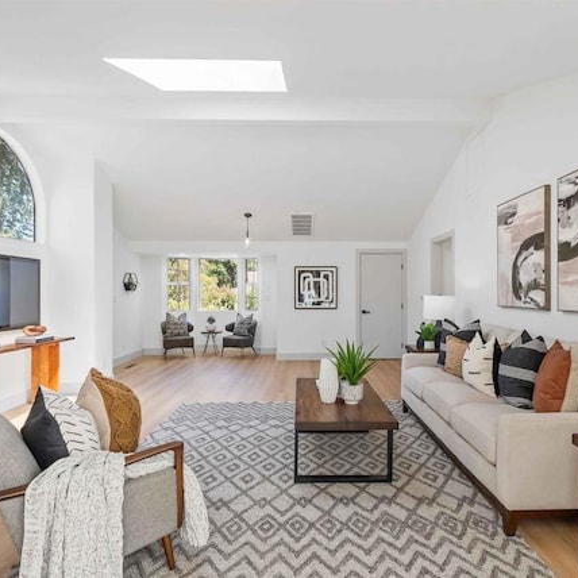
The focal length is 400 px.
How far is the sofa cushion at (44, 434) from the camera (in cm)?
170.1
